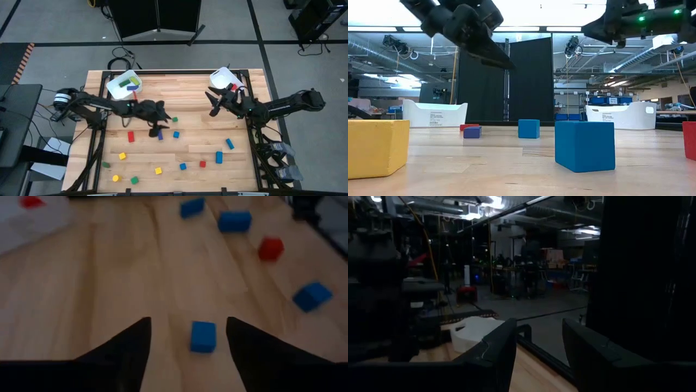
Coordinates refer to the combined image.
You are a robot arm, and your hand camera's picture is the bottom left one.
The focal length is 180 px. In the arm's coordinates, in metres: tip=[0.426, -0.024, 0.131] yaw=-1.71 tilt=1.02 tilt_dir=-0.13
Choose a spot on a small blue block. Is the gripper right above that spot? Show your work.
Small blue block: at (203, 336)
Where the gripper would land: (186, 378)
Gap right in the picture ≈ 0.021 m
Gap up in the picture ≈ 0.038 m
Picture right, in the arm's axes = (cos(yaw), sin(yaw)) = (cos(-1.71), sin(-1.71)) = (-0.139, -0.990)
Picture up, in the arm's axes = (-sin(yaw), cos(yaw)) = (0.990, -0.139)
Move = gap right * picture right + gap up * picture up = 0.021 * (-0.139, -0.990) + 0.038 * (0.990, -0.139) = (0.035, -0.026) m
Goal = tip + move = (0.426, -0.024) + (0.035, -0.026) = (0.461, -0.050) m
Distance to move = sqrt(0.035^2 + (-0.026)^2) = 0.044 m
Lined up (within 0.02 m)? 0.044 >= 0.02, so no
